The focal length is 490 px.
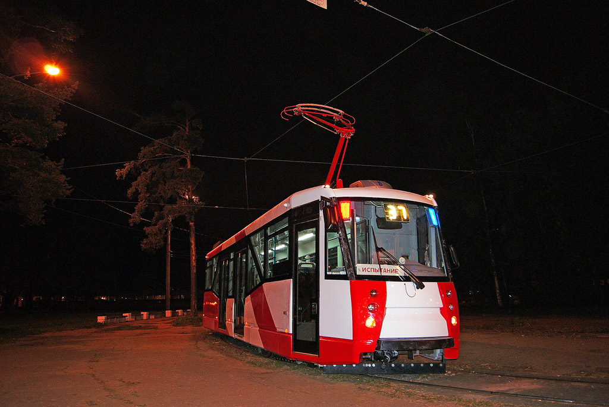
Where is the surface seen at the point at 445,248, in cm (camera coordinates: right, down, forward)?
(252, 80, 886)

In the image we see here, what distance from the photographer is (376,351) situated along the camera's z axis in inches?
305

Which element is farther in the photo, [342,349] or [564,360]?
[564,360]

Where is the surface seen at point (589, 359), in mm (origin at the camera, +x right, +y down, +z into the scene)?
(5779, 3170, 10016)

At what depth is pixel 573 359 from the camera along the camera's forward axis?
1017 cm

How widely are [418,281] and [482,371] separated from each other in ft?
8.15

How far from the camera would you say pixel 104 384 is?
8195 millimetres

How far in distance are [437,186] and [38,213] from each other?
87.7 ft

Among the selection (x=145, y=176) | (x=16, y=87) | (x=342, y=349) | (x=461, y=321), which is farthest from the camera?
(x=145, y=176)

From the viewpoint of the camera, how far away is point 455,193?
121ft

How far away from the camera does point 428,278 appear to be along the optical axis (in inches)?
325

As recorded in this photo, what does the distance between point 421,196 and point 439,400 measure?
3791 mm

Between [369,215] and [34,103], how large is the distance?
15630 millimetres

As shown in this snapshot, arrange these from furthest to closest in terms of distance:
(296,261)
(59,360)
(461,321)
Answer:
(461,321) → (59,360) → (296,261)

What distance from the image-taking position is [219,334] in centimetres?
1853

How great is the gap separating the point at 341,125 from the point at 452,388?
26.7 ft

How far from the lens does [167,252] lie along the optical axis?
125ft

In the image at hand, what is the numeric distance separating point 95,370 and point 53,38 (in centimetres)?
1421

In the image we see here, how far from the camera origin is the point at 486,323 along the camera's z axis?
21.2 m

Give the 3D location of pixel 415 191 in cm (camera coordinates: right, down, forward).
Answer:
(835, -94, 3719)

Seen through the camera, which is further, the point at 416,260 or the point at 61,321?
the point at 61,321

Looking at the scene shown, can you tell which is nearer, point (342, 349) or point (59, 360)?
point (342, 349)

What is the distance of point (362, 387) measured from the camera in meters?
7.63
